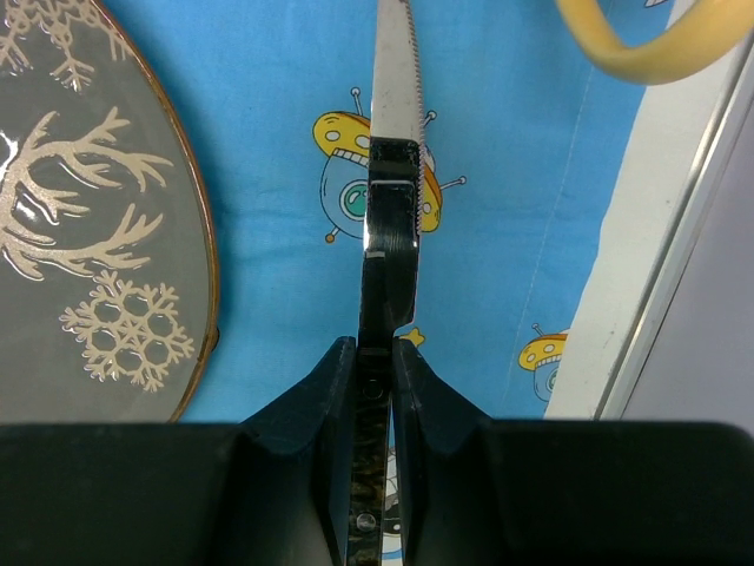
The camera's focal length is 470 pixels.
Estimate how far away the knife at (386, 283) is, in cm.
13.1
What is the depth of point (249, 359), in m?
0.177
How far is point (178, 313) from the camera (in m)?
0.156
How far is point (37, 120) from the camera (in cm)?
12.7
